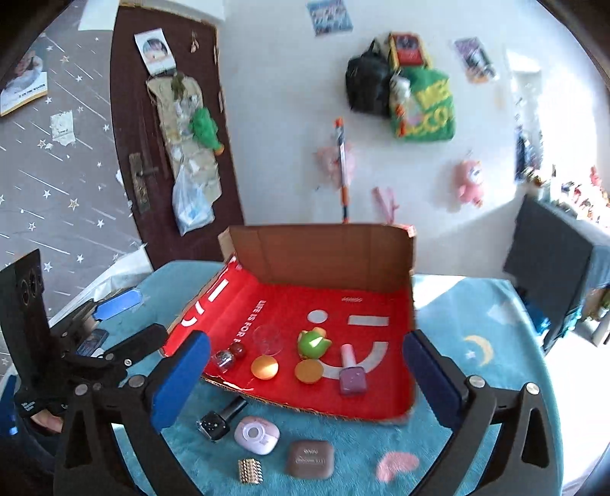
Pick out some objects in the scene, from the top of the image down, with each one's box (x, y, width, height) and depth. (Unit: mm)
- black backpack: [346, 40, 47, 77], 717 mm
- green toy: [190, 107, 35, 49], 923 mm
- pink plush toy: [456, 160, 27, 48], 922 mm
- white plastic bag: [172, 164, 43, 72], 948 mm
- red cardboard box: [164, 224, 251, 197], 433 mm
- green toy: [298, 330, 34, 29], 307 mm
- purple nail polish bottle: [339, 344, 28, 51], 260 mm
- toy burger bun: [251, 355, 28, 25], 294 mm
- toy burger bun: [295, 359, 29, 25], 286 mm
- pink round device: [234, 416, 46, 39], 207 mm

